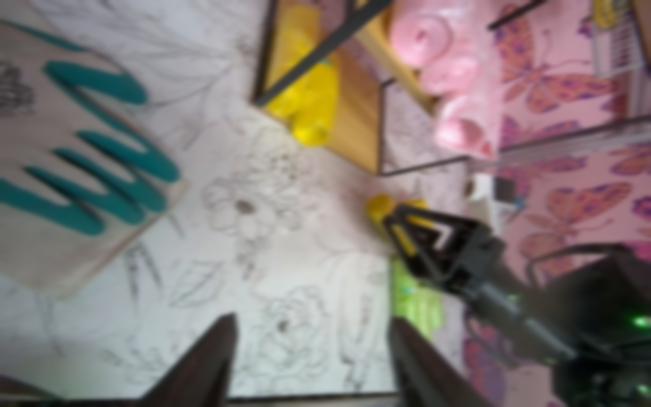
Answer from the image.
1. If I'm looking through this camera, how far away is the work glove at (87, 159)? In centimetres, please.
roughly 17.1 centimeters
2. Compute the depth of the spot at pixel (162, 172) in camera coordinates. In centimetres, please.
roughly 20.6 centimeters
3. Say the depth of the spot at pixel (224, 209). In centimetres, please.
roughly 26.4 centimeters
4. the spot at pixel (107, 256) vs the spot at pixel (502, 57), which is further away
the spot at pixel (502, 57)
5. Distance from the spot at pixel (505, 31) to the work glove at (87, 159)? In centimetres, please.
roughly 78.6 centimeters
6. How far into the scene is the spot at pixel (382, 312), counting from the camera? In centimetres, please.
roughly 44.4 centimeters
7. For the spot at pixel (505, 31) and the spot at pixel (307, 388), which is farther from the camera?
the spot at pixel (505, 31)
